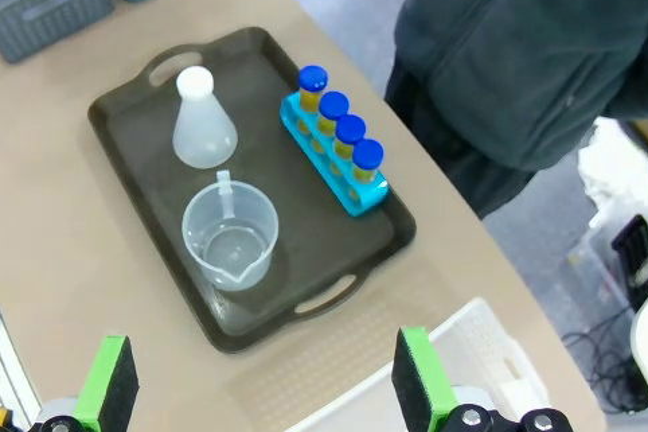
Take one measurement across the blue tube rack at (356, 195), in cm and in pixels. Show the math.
Real size ≈ 17.4 cm
Opposite edges: (291, 95), (374, 205)
Size in the image = sqrt((374 - 291)^2 + (205 - 95)^2) = 138 px
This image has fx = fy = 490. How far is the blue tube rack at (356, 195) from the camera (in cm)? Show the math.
Depth = focal length * real size / size in the image = 490 * 17.4 / 138 = 61.8 cm
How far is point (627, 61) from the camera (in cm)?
43.8
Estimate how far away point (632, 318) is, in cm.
130.6
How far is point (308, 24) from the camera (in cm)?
73.2
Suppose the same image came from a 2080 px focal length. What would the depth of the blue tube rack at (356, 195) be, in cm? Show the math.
Depth = focal length * real size / size in the image = 2080 * 17.4 / 138 = 262.3 cm
